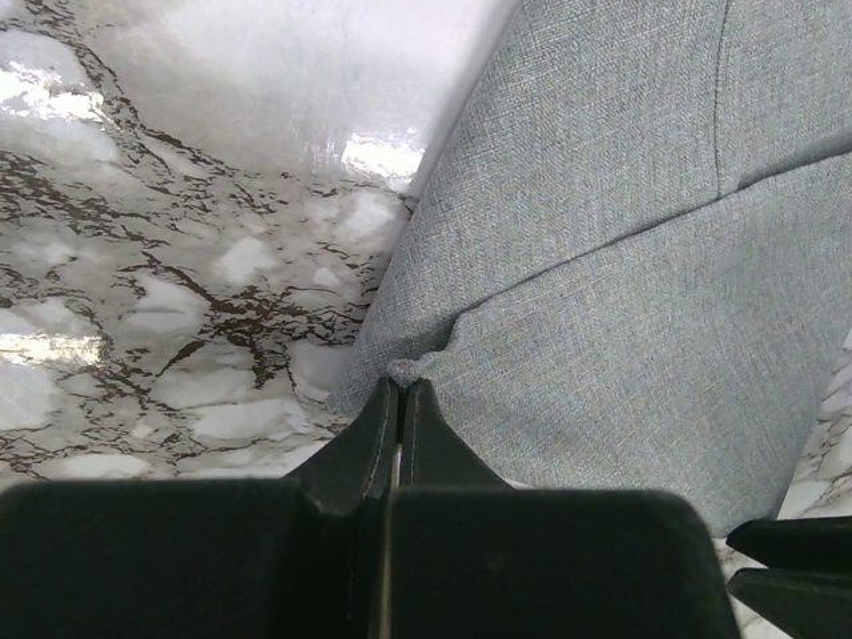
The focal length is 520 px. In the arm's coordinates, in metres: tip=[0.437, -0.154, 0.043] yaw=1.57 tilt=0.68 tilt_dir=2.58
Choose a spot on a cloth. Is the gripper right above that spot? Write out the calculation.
Cloth: at (617, 289)
Spot straight below the gripper: (397, 380)
Error right in the picture: about 0.082 m
Error up in the picture: about 0.020 m
Picture right, in the arm's axes = (cos(yaw), sin(yaw)) = (cos(1.57), sin(1.57)) = (0.001, 1.000)
Picture up, in the arm's axes = (-sin(yaw), cos(yaw)) = (-1.000, 0.001)
Move = error right * picture right + error up * picture up = 0.082 * (0.001, 1.000) + 0.020 * (-1.000, 0.001) = (-0.020, 0.082) m
New position = tip + move = (0.437, -0.154) + (-0.020, 0.082) = (0.417, -0.072) m
Distance to move = sqrt((-0.020)^2 + 0.082^2) = 0.084 m
Lined up (within 0.02 m)? 0.084 >= 0.02, so no
